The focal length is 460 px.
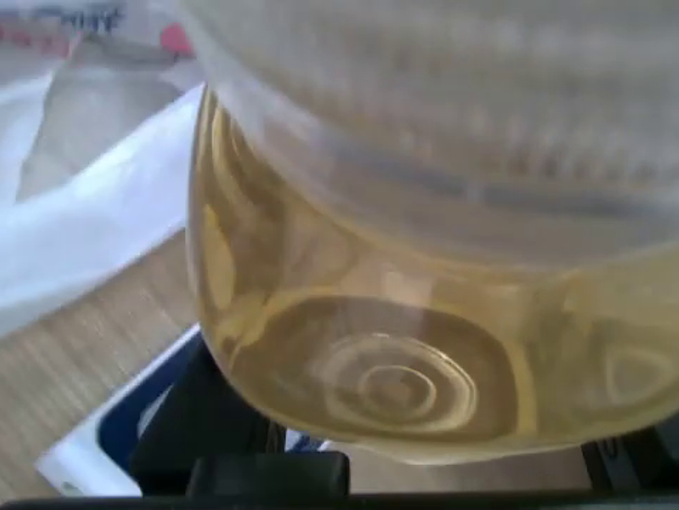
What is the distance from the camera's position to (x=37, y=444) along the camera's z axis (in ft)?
0.747

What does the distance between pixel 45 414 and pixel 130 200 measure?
0.112 metres

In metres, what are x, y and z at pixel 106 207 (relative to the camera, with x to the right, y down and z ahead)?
(-0.111, -0.023, 0.229)

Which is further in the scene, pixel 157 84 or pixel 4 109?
pixel 157 84

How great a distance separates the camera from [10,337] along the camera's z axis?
0.782 ft

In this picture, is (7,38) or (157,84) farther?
(157,84)

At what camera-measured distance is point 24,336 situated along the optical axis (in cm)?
24.2

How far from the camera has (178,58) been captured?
350 millimetres

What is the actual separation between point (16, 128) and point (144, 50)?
0.351 ft

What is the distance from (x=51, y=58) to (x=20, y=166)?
0.079 meters

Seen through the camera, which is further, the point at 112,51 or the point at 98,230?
the point at 112,51

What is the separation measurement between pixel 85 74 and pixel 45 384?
197 mm

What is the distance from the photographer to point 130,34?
1.058 ft

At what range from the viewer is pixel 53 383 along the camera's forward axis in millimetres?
241

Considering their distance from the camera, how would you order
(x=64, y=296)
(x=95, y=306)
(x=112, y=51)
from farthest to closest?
(x=112, y=51)
(x=95, y=306)
(x=64, y=296)

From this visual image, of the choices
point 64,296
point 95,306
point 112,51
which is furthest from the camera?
point 112,51

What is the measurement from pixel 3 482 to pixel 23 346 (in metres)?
0.061

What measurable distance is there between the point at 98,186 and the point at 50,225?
1.28 inches

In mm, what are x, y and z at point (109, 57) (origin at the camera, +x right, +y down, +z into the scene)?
(-157, -135, 325)

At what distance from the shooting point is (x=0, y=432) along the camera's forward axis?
0.222 metres

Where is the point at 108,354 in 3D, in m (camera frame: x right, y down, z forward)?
(-0.125, 0.054, 0.259)

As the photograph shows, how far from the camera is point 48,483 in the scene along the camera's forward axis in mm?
211

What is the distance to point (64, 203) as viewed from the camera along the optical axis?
224mm
